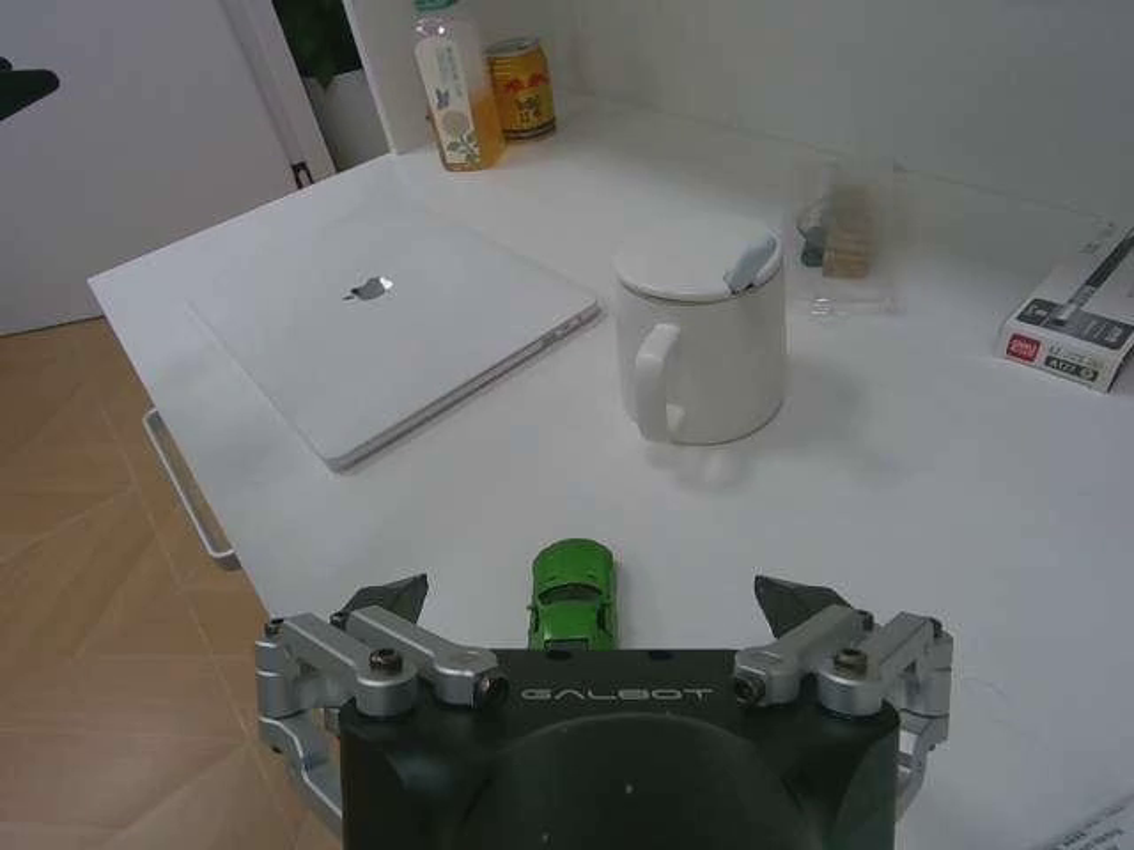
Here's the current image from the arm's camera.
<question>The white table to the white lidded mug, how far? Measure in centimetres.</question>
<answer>Straight line: 13 centimetres.</answer>
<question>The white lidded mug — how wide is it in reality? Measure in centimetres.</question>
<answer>9 centimetres or so.</answer>
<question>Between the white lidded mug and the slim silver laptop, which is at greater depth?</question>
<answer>It's the slim silver laptop.</answer>
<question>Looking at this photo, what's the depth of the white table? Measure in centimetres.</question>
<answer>33 centimetres.</answer>
